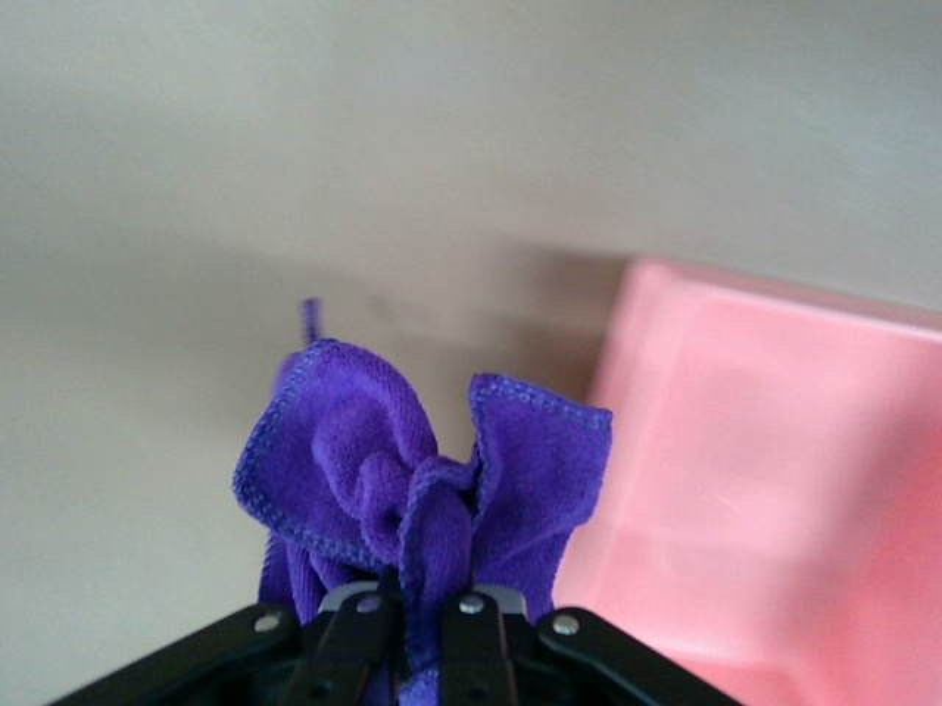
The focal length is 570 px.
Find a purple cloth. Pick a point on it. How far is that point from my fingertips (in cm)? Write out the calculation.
Where the fingertips would meet: pixel (437, 562), depth: about 16.4 cm
Purple cloth: pixel (342, 471), depth: about 14.4 cm
Forward = object depth - fingertip depth = 14.4 - 16.4 = -2.0 cm
Right of the fingertips: about -2.3 cm
Down from the fingertips: about -3.0 cm
Distance = sqrt(forward^2 + right^2 + down^2) = sqrt((-2.0)^2 + (-2.3)^2 + (-3.0)^2) = 4.3 cm
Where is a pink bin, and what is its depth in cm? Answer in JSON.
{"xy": [760, 543], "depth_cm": 40.7}
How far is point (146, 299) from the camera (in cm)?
34.6
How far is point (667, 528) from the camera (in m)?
0.403
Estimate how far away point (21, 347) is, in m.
0.361
